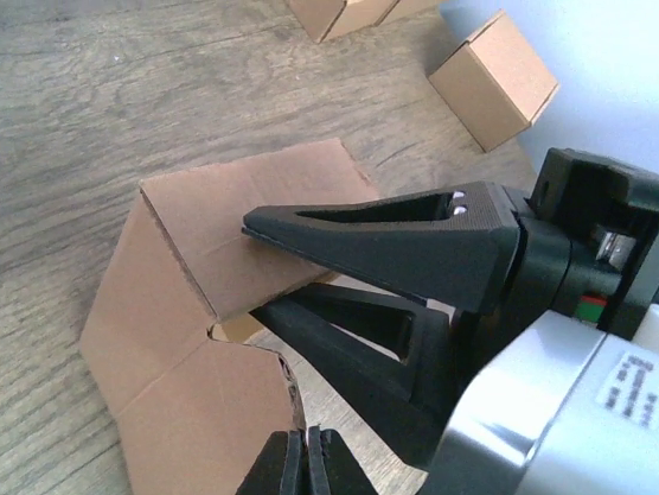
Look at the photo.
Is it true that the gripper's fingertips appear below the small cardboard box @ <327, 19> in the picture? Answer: yes
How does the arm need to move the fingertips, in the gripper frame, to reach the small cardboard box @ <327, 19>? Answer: right 2.3 cm, then up 11.8 cm, then forward 42.6 cm
